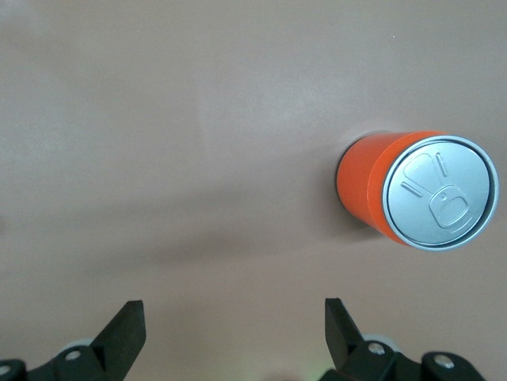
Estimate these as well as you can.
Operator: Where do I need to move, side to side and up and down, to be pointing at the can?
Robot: Right by 24.7 cm and up by 3.6 cm
